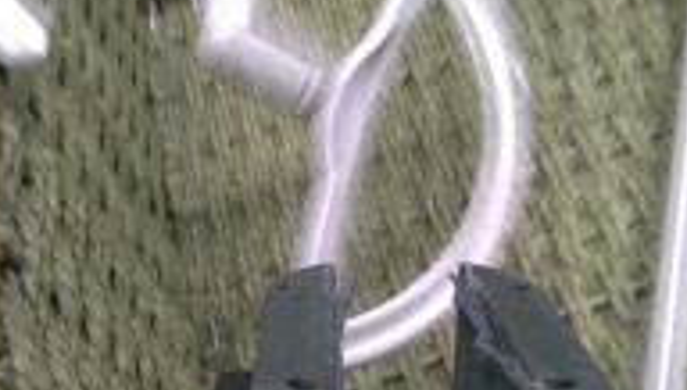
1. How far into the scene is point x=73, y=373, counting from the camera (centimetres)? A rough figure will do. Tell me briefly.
About 13 cm.
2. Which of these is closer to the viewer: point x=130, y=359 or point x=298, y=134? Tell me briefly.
The nearer one is point x=130, y=359.
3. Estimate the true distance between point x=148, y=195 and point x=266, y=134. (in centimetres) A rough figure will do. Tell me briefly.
I get 5 cm.
